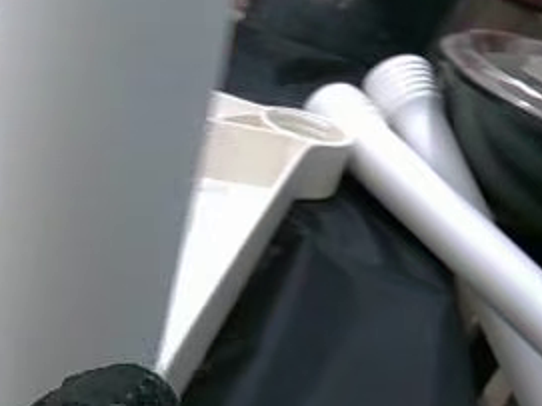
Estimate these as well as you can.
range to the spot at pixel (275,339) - 12.9 inches.
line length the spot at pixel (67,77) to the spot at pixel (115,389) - 2.5 inches.
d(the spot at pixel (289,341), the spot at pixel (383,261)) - 4.5 inches.
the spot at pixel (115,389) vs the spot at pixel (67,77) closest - The spot at pixel (115,389).
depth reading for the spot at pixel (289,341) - 12.9 inches.
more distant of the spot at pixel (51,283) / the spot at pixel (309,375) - The spot at pixel (309,375).
